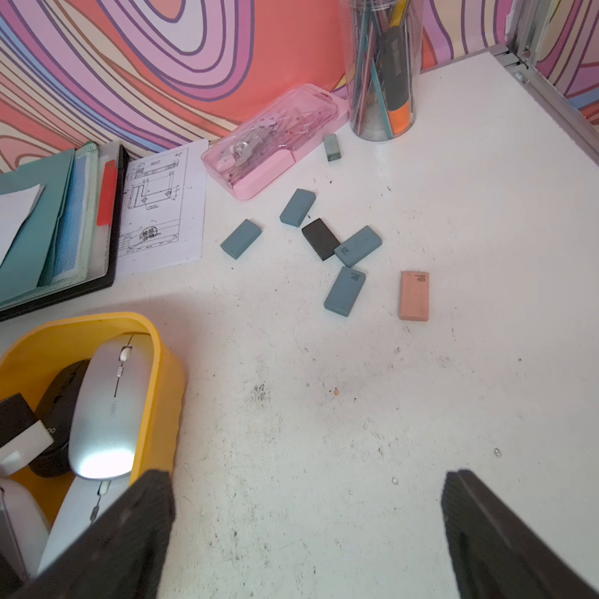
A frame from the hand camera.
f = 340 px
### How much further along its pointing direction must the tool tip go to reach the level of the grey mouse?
That'd be 5.6 in.

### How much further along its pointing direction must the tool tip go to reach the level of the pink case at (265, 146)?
That'd be 16.9 in.

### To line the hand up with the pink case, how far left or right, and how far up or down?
Shift 2.8 in to the left and 2.3 in up.

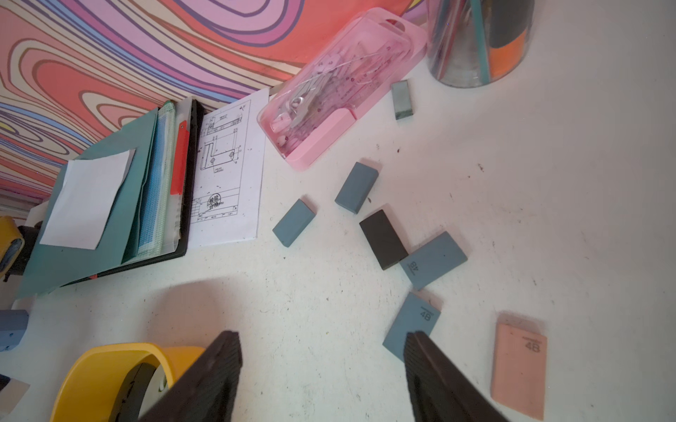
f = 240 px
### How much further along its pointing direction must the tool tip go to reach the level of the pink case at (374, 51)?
That'd be 10.3 in.

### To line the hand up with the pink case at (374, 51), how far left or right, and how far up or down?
Shift 2.1 in to the right and 4.7 in up.

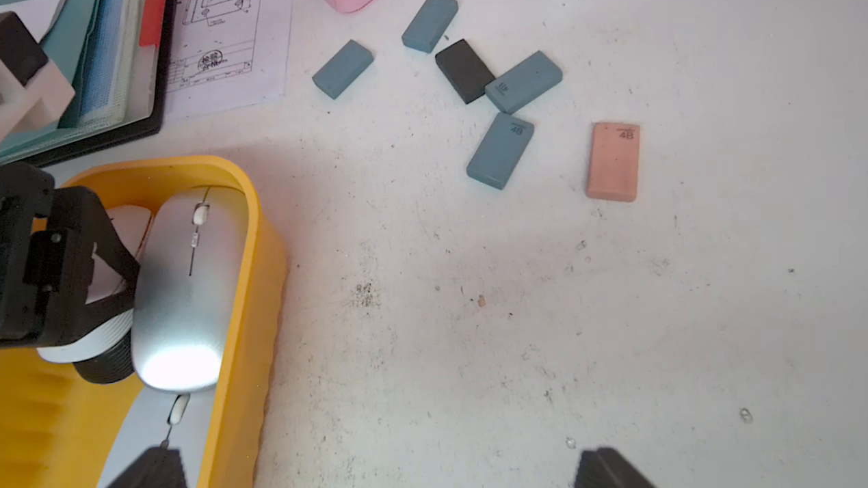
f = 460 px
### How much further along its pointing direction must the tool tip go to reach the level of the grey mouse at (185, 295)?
That'd be 5.4 in.

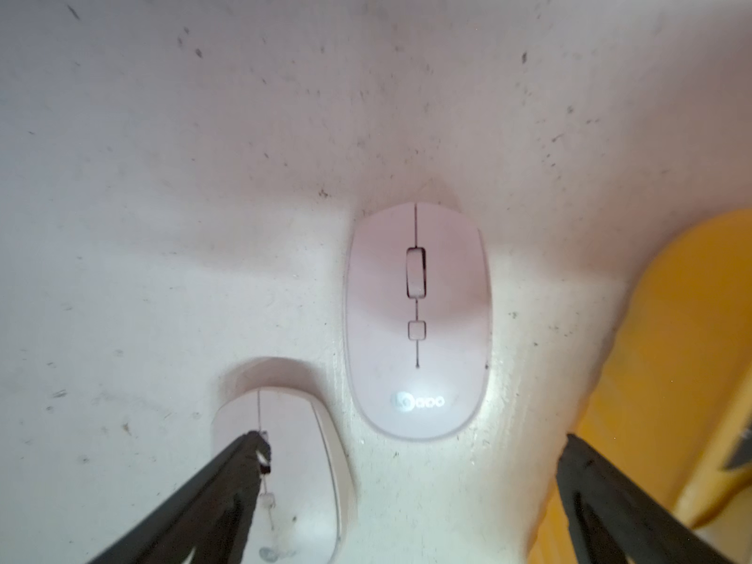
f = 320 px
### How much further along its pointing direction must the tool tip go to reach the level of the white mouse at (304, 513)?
That'd be 0.7 in.

